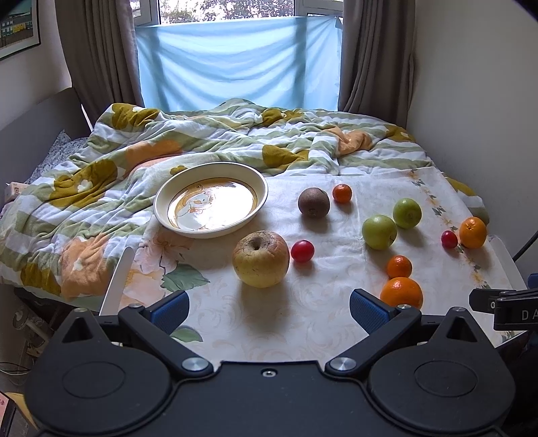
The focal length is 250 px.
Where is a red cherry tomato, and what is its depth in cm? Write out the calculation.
Location: (303, 249)
Opposite edges: (302, 240), (302, 262)
Size in pixels = 262 − 240 = 22 px
Actual size ≈ 3.0 cm
Depth = focal length × actual size ÷ size in pixels = 250 × 3.0 ÷ 22 = 34.1 cm
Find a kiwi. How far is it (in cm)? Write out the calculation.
Location: (314, 205)
Opposite edges: (297, 202), (329, 202)
Size in pixels = 329 − 297 = 32 px
Actual size ≈ 5.1 cm
Depth = focal length × actual size ÷ size in pixels = 250 × 5.1 ÷ 32 = 39.8 cm
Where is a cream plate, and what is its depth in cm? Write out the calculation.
Location: (208, 201)
Opposite edges: (156, 216), (266, 184)
Size in pixels = √((266 − 156)² + (216 − 184)²) = 115 px
Actual size ≈ 19.2 cm
Depth = focal length × actual size ÷ size in pixels = 250 × 19.2 ÷ 115 = 41.7 cm
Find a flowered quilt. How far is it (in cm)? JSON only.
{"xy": [66, 232], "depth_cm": 63.5}
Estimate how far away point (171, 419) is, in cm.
4.1
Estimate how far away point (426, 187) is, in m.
0.48
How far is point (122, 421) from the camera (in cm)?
3.5
